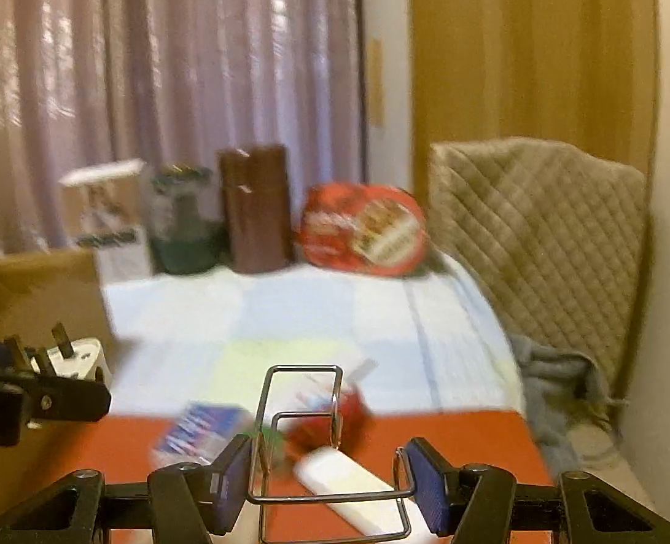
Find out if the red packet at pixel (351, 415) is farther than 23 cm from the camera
Yep
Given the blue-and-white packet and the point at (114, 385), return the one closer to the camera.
The blue-and-white packet
